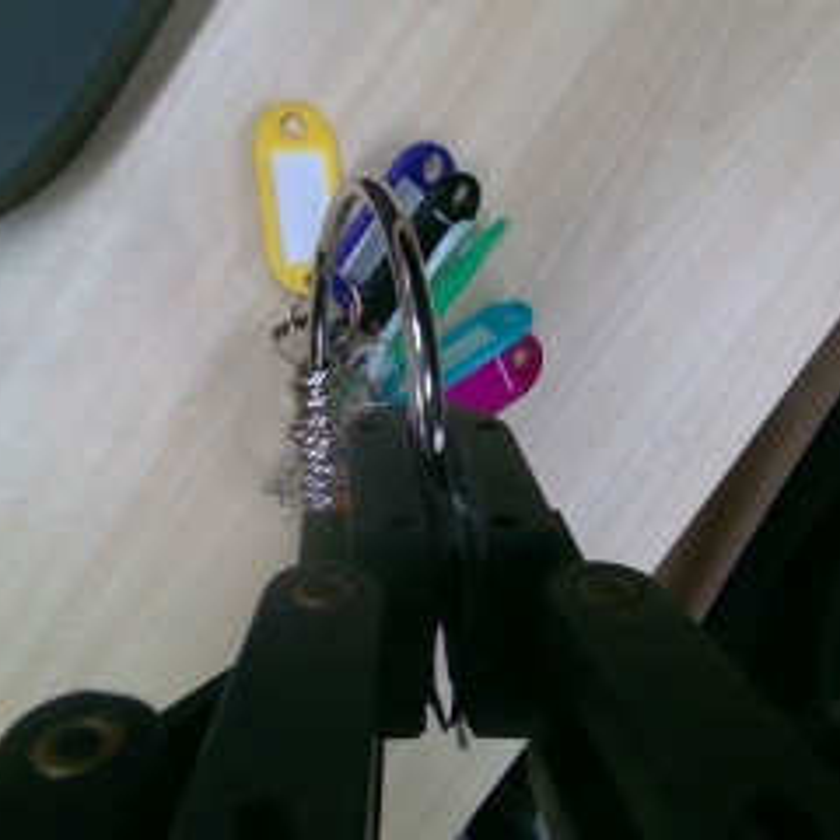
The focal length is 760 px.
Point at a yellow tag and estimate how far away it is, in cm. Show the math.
Pixel: (295, 148)
Opposite edges: (297, 103), (297, 292)
Size in the image = 292 - 103 = 189 px
Physical size ≈ 4.7 cm
Depth = focal length × physical size / size in the image = 760 × 4.7 / 189 = 18.9 cm
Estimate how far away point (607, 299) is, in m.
0.215
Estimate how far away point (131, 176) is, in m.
0.191
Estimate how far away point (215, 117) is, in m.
0.191
